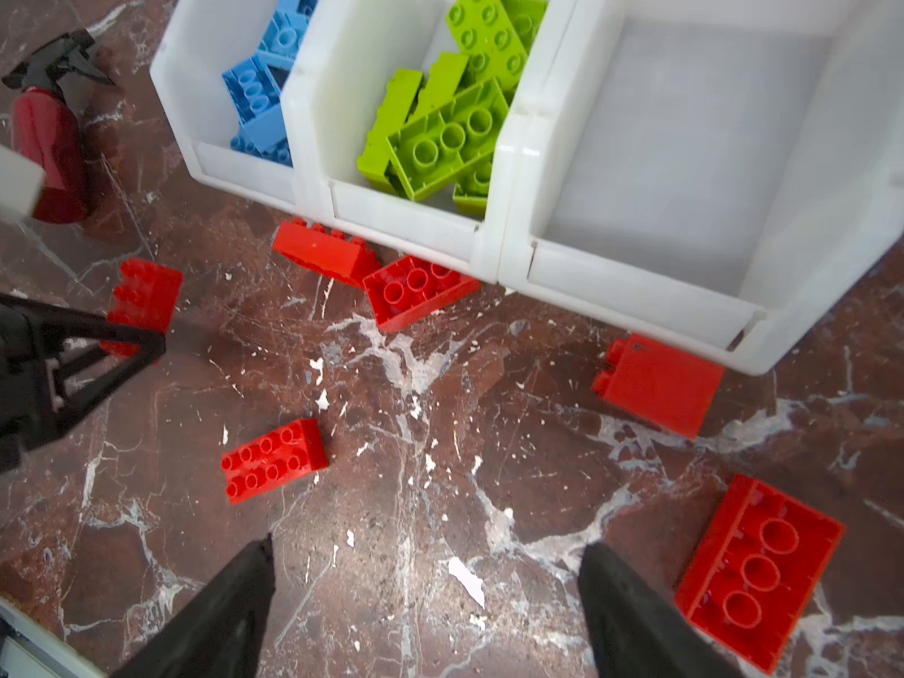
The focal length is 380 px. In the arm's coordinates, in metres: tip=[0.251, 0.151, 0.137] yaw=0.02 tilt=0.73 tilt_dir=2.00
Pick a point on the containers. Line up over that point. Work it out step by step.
Containers: pixel (403, 216)
Where the gripper would land: (493, 480)
Error right in the picture ≈ -0.036 m
Error up in the picture ≈ 0.134 m
Picture right, in the arm's axes = (cos(yaw), sin(yaw)) = (cos(0.02), sin(0.02)) = (1.000, 0.020)
Picture up, in the arm's axes = (-sin(yaw), cos(yaw)) = (-0.020, 1.000)
Move = error right · picture right + error up · picture up = -0.036 · (1.000, 0.020) + 0.134 · (-0.020, 1.000) = (-0.039, 0.133) m
New position = tip + move = (0.251, 0.151) + (-0.039, 0.133) = (0.212, 0.284) m
Length of the move = √((-0.039)² + 0.133²) = 0.139 m
Lined up to begin with (within 0.02 m)? 0.139 ≥ 0.02, so no
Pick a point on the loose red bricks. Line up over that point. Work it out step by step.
Loose red bricks: pixel (274, 461)
Where the gripper would land: (493, 480)
Error right in the picture ≈ -0.132 m
Error up in the picture ≈ 0.009 m
Picture right, in the arm's axes = (cos(yaw), sin(yaw)) = (cos(0.02), sin(0.02)) = (1.000, 0.020)
Picture up, in the arm's axes = (-sin(yaw), cos(yaw)) = (-0.020, 1.000)
Move = error right · picture right + error up · picture up = -0.132 · (1.000, 0.020) + 0.009 · (-0.020, 1.000) = (-0.132, 0.006) m
New position = tip + move = (0.251, 0.151) + (-0.132, 0.006) = (0.119, 0.157) m
Length of the move = √((-0.132)² + 0.006²) = 0.132 m
Lined up to begin with (within 0.02 m)? 0.132 ≥ 0.02, so no
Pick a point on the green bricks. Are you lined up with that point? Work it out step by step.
Green bricks: pixel (444, 135)
Where the gripper would land: (493, 480)
Error right in the picture ≈ -0.011 m
Error up in the picture ≈ 0.169 m
Picture right, in the arm's axes = (cos(yaw), sin(yaw)) = (cos(0.02), sin(0.02)) = (1.000, 0.020)
Picture up, in the arm's axes = (-sin(yaw), cos(yaw)) = (-0.020, 1.000)
Move = error right · picture right + error up · picture up = -0.011 · (1.000, 0.020) + 0.169 · (-0.020, 1.000) = (-0.014, 0.169) m
New position = tip + move = (0.251, 0.151) + (-0.014, 0.169) = (0.237, 0.320) m
Length of the move = √((-0.014)² + 0.169²) = 0.170 m
Lined up (within 0.02 m)? 0.170 ≥ 0.02, so no
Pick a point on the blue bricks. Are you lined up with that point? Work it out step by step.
Blue bricks: pixel (260, 99)
Where the gripper would land: (493, 480)
Error right in the picture ≈ -0.132 m
Error up in the picture ≈ 0.223 m
Picture right, in the arm's axes = (cos(yaw), sin(yaw)) = (cos(0.02), sin(0.02)) = (1.000, 0.020)
Picture up, in the arm's axes = (-sin(yaw), cos(yaw)) = (-0.020, 1.000)
Move = error right · picture right + error up · picture up = -0.132 · (1.000, 0.020) + 0.223 · (-0.020, 1.000) = (-0.136, 0.220) m
New position = tip + move = (0.251, 0.151) + (-0.136, 0.220) = (0.115, 0.371) m
Length of the move = √((-0.136)² + 0.220²) = 0.259 m
Lined up (within 0.02 m)? 0.259 ≥ 0.02, so no
